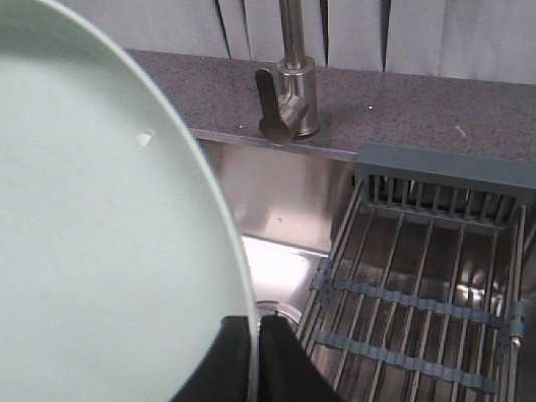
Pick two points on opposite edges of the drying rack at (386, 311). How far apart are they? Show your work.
Real span ≈ 18.5 cm
Edges: (306, 303), (522, 325)
Apparent span = √((522 − 306)² + (325 − 303)²) = 217 px
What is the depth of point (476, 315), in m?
0.50
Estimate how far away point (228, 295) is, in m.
0.14
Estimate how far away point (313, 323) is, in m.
0.49
